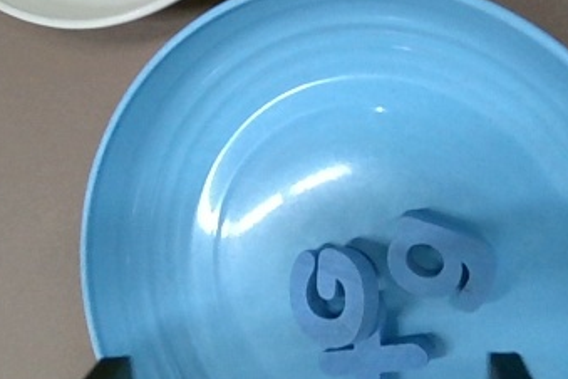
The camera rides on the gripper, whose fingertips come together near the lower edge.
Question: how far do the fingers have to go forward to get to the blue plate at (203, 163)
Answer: Close to 7.0 centimetres.

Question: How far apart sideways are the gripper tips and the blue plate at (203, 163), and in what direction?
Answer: Close to 4.2 centimetres to the left.

